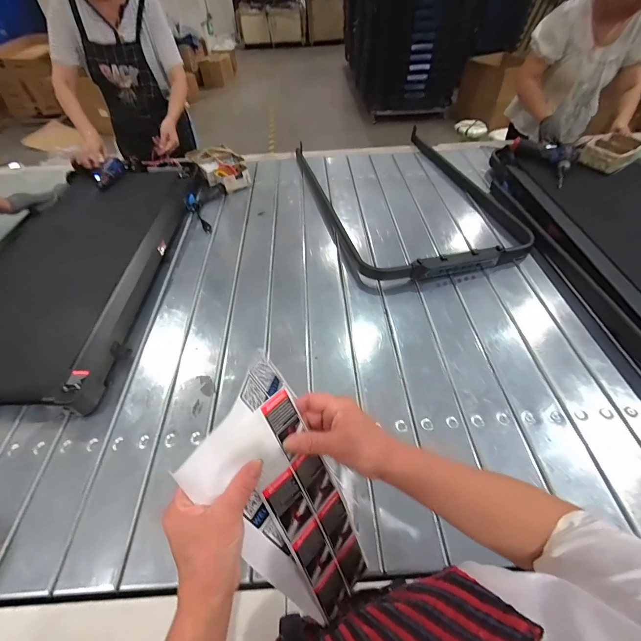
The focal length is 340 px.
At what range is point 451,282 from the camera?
37.91 inches

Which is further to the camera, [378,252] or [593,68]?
[593,68]

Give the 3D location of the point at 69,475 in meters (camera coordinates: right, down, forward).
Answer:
(-0.464, 0.286, 0.625)

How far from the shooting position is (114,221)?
1.12 meters

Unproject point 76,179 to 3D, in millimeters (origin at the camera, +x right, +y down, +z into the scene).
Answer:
(-945, -545, 1310)

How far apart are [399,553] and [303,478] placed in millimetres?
304

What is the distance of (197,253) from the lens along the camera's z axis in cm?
108.8

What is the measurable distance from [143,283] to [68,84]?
40.77 inches

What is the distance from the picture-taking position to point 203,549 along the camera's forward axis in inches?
10.40

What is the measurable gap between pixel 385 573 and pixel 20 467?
682mm

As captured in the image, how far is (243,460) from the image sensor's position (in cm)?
31.0

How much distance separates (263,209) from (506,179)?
907mm

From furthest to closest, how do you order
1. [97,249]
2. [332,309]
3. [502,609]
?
[97,249]
[332,309]
[502,609]

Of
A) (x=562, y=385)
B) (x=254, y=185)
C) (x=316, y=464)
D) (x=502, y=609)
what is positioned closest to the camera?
(x=502, y=609)

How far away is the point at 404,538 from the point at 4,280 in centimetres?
117.7

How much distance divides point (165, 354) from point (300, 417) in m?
0.57

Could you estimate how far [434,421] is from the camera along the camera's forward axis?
2.206 ft

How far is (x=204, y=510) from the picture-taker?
0.28 meters

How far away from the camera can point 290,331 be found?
84.9cm

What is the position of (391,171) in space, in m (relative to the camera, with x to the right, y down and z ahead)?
(0.304, -0.641, 1.454)

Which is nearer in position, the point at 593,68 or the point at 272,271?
the point at 272,271

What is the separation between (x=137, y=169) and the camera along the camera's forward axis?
4.458 feet

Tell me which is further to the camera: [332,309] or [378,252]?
[378,252]
